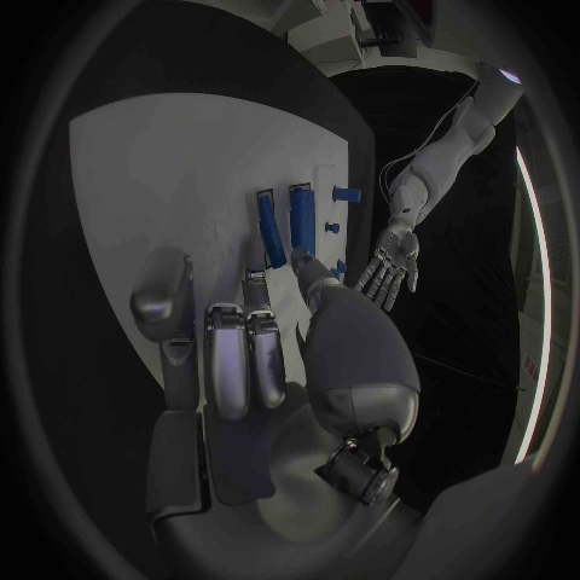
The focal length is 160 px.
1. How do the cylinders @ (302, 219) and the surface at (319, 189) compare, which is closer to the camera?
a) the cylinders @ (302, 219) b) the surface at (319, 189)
a
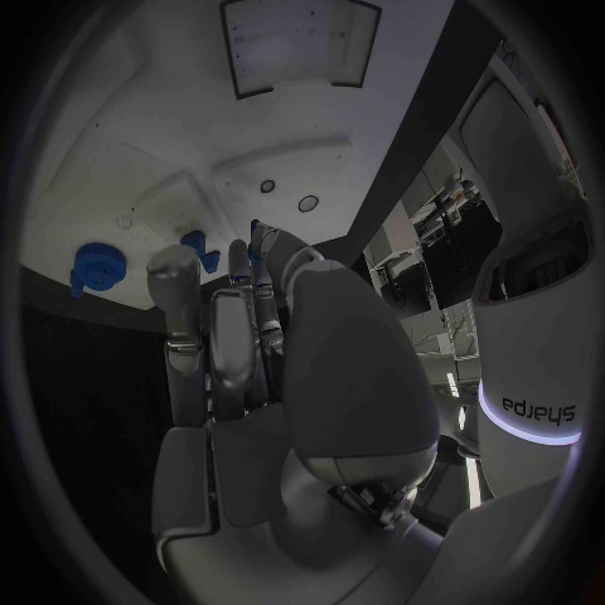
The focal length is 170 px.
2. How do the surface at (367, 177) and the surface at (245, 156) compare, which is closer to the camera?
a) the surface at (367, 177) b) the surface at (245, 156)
b
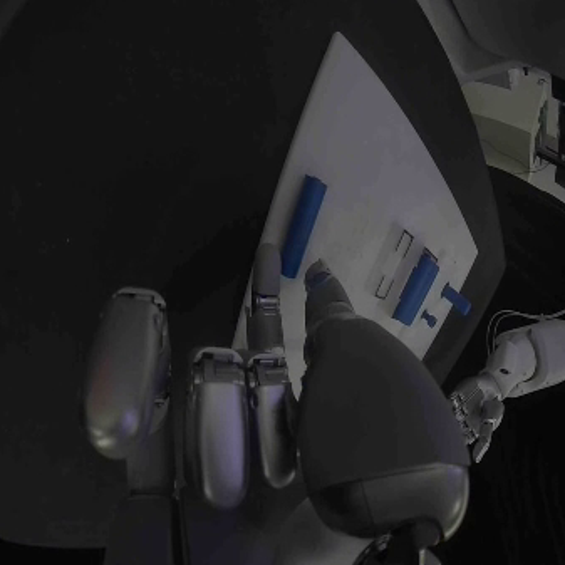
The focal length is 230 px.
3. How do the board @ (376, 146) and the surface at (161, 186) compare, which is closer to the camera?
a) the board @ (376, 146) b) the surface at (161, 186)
b
